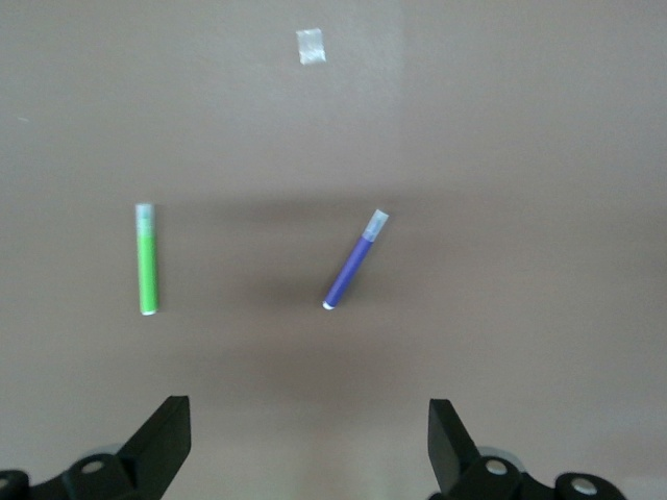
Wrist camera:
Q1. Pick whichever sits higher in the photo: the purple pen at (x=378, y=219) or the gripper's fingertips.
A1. the purple pen at (x=378, y=219)

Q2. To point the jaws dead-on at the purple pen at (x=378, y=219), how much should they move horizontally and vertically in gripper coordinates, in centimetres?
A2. right by 5.7 cm; up by 7.6 cm

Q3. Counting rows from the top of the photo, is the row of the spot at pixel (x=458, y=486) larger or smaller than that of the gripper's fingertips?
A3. larger

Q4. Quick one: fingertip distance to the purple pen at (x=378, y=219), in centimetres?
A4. about 31.3 cm

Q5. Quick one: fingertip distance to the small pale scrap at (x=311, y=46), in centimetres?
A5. about 35.8 cm

